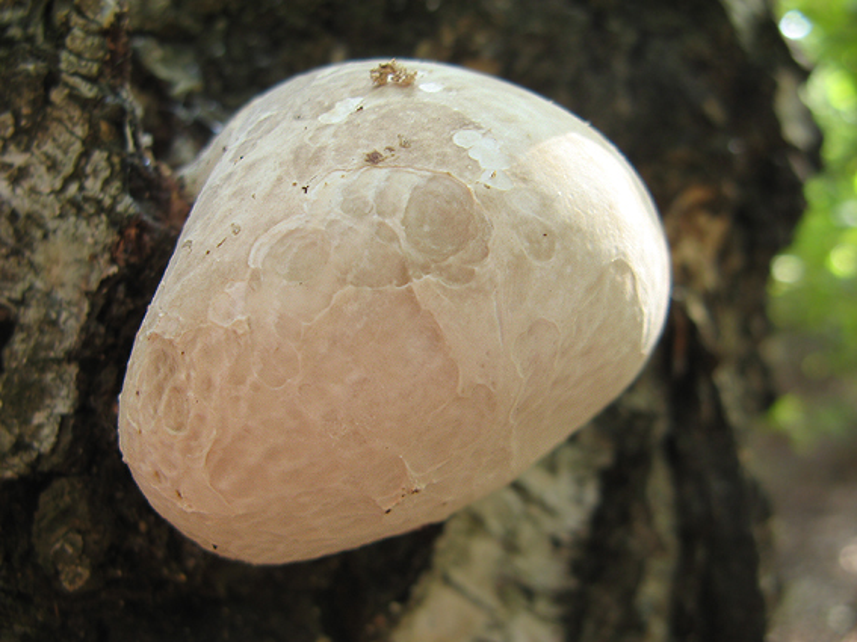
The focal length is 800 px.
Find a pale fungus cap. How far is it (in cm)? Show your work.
Pixel: (383, 310)
Opposite edges: (142, 487), (609, 147)
Size in pixels = √((609 − 142)² + (487 − 147)²) = 578 px
Physical size ≈ 8.5 cm
Depth = focal length × physical size ÷ size in pixels = 800 × 8.5 ÷ 578 = 11.8 cm
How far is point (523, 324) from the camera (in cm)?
11.7
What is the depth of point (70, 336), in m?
0.138
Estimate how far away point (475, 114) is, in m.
0.124
